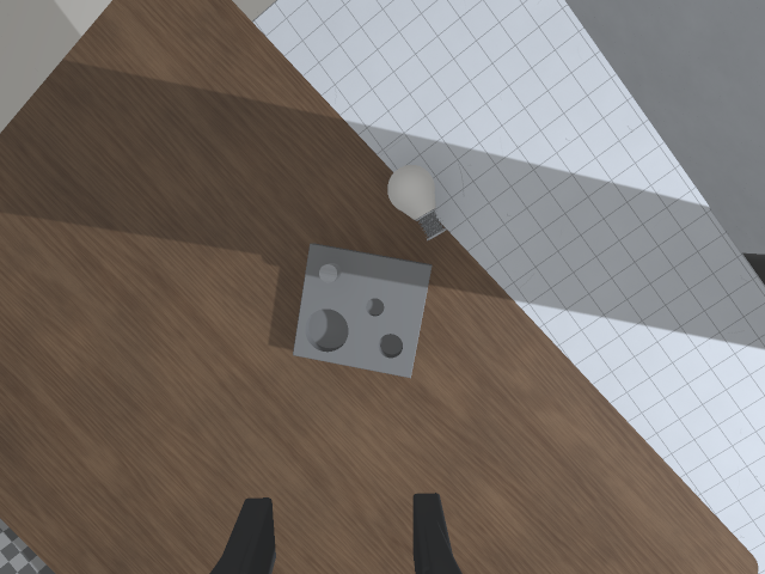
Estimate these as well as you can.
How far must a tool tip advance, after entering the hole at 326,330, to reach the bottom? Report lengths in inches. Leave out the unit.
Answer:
0.4
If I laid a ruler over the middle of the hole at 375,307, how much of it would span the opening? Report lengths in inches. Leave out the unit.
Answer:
0.5
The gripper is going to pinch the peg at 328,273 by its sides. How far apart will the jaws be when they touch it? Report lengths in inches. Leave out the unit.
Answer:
0.5
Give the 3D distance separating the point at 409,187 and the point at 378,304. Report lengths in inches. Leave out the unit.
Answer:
3.5
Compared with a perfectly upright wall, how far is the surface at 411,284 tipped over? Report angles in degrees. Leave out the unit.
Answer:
90
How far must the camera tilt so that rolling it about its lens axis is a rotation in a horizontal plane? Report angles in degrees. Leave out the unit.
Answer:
8
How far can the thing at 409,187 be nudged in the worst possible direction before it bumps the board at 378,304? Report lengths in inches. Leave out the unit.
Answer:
0.7
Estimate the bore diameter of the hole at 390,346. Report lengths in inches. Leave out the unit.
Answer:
0.7
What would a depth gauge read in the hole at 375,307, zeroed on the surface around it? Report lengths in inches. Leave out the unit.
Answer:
0.2
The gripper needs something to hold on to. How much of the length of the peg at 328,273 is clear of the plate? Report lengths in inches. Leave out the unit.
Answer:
0.6
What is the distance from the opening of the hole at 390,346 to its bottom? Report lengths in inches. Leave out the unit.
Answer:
0.4
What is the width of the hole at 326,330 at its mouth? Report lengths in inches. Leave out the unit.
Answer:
1.3
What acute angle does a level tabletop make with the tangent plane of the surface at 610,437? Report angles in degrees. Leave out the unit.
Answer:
0
